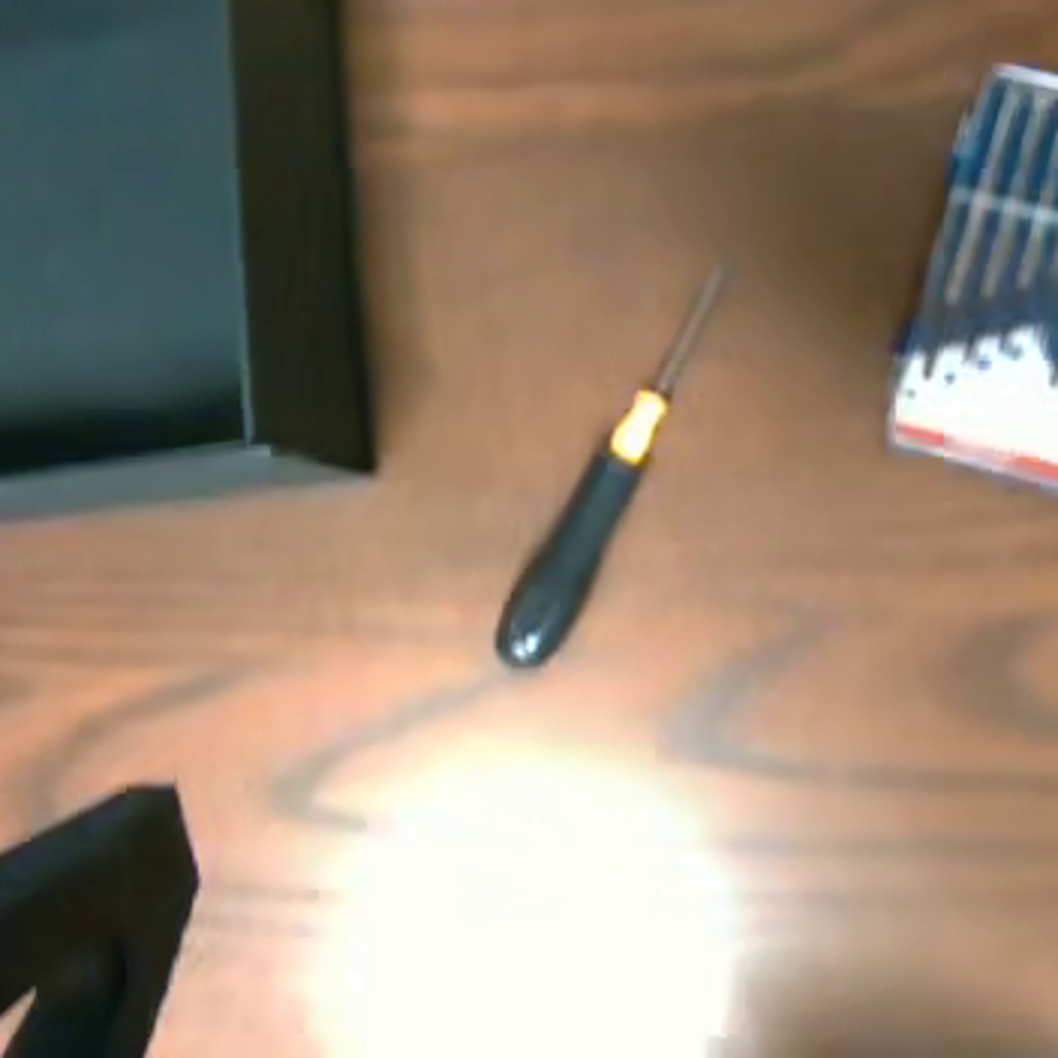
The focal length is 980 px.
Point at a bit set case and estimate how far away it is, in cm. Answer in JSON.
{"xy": [1035, 278], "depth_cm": 32.2}
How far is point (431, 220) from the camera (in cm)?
34.6
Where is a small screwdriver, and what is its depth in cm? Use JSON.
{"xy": [596, 485], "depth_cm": 31.8}
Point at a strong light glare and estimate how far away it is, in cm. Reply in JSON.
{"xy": [536, 879], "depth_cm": 32.2}
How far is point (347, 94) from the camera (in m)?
0.354
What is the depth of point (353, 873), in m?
0.328
